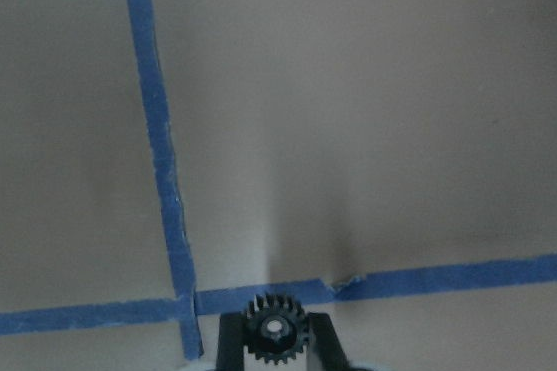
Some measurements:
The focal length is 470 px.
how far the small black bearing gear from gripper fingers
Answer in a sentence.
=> The small black bearing gear sits 8mm from the gripper's fingertips.
